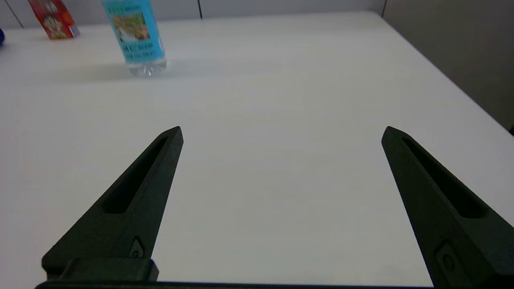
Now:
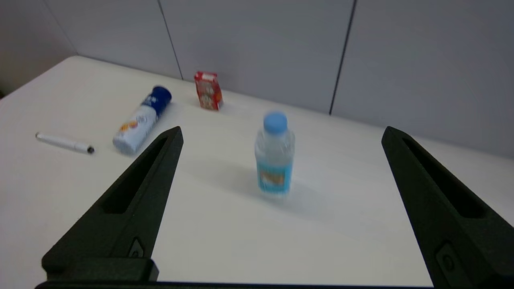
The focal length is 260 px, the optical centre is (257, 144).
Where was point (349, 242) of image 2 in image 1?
[244, 79]
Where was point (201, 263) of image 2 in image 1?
[57, 147]
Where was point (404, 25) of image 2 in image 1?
out of view
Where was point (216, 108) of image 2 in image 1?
[69, 35]
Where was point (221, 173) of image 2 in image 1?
[83, 76]
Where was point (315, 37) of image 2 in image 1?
out of view
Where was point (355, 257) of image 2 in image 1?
[253, 87]
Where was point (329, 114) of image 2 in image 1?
[202, 15]
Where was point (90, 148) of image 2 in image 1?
out of view
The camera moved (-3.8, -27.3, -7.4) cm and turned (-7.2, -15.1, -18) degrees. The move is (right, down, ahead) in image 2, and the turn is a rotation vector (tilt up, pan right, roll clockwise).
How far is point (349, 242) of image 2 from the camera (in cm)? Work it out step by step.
In image 1: (244, 79)
Lens distortion: small
With the camera's turn undone = (244, 79) rotated by (7.2, 15.1, 18) degrees = (341, 51)
Shift in y = 51 − 242 = -191 px
Pixels from centre = 51 − 144 = -93 px
Depth = (focal length × move down − pixels from centre × move ahead) ÷ shift = (260 × (-27.3) − (-93) × (-7.4)) ÷ (-191) = (-7098 − 688.2) ÷ (-191) = -7786.2 ÷ (-191) = 40.8 cm
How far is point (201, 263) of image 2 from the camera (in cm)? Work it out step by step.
In image 1: (57, 147)
Lens distortion: small
With the camera's turn undone = (57, 147) rotated by (7.2, 15.1, 18) degrees = (158, 72)
Shift in y = 72 − 263 = -191 px
Pixels from centre = 72 − 144 = -72 px
Depth = (focal length × move down − pixels from centre × move ahead) ÷ shift = (260 × (-27.3) − (-72) × (-7.4)) ÷ (-191) = (-7098 − 532.8) ÷ (-191) = -7630.8 ÷ (-191) = 40.0 cm
